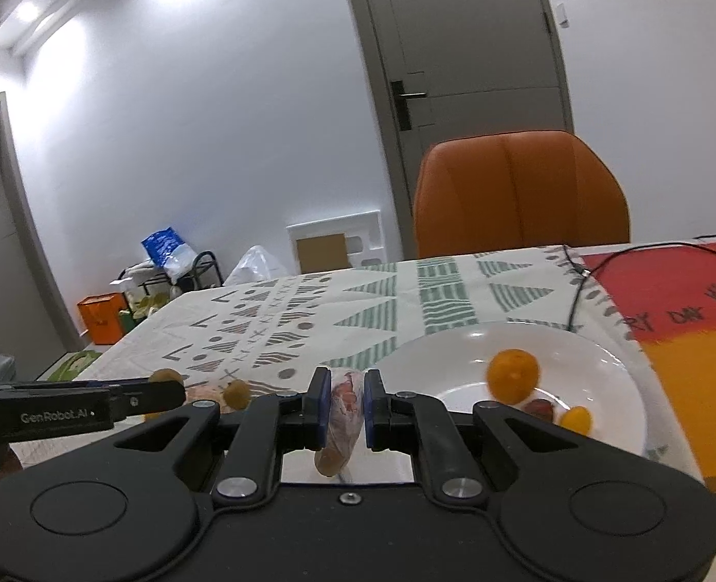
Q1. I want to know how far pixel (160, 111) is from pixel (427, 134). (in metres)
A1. About 1.40 metres, straight-line.

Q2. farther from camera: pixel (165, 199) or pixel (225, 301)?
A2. Pixel (165, 199) lies farther out.

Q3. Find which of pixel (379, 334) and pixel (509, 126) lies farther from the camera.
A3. Pixel (509, 126), I'd say.

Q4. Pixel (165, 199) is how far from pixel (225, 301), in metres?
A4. 1.67 metres

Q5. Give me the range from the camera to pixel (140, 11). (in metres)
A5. Around 1.45 metres.

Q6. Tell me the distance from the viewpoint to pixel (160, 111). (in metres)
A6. The camera is 1.71 metres from pixel (160, 111).

